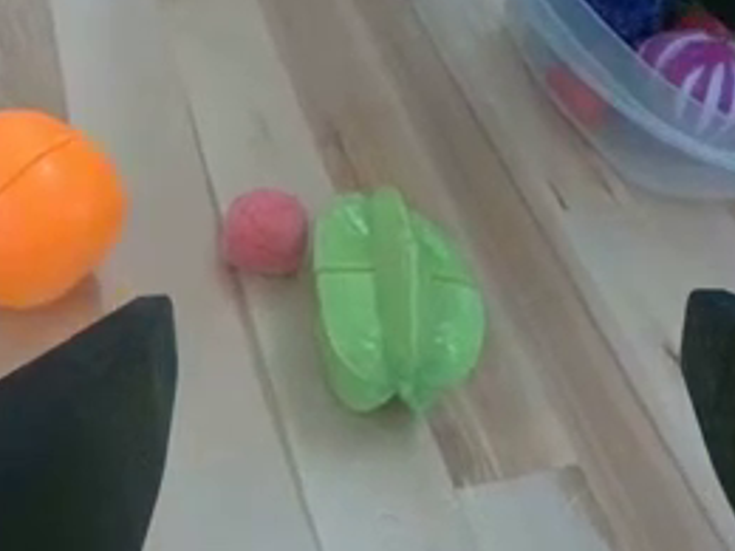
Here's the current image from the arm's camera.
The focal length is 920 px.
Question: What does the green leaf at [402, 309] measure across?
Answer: about 4.4 centimetres

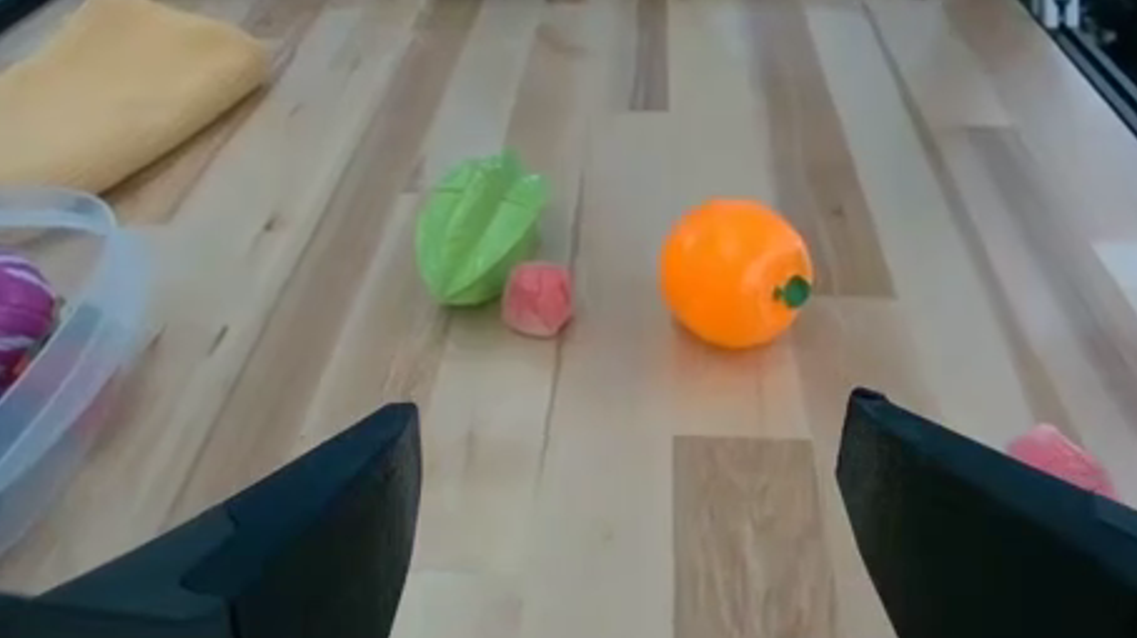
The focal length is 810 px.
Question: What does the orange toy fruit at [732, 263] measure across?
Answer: about 5.5 centimetres

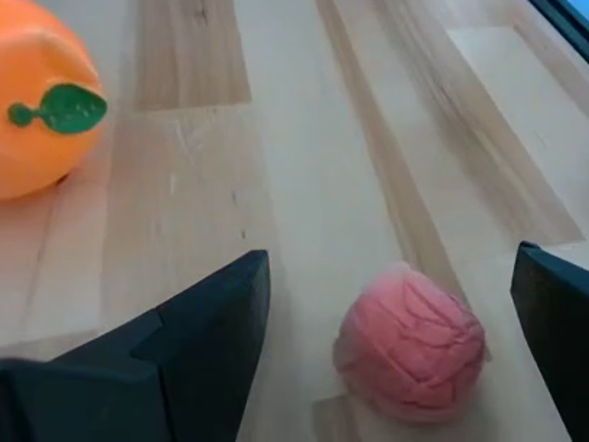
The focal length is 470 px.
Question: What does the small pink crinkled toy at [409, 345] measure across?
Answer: about 2.8 centimetres

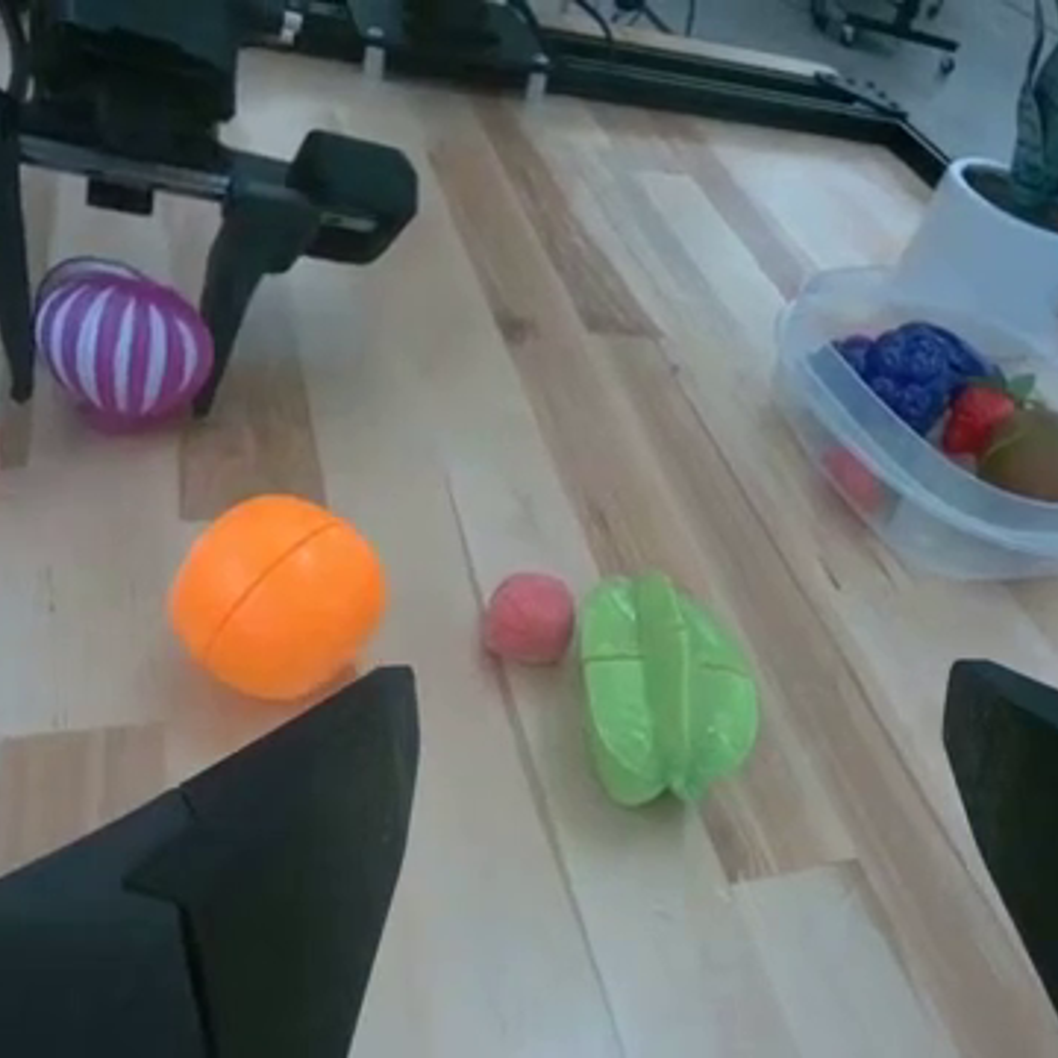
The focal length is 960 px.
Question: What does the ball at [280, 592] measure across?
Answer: about 4.9 centimetres

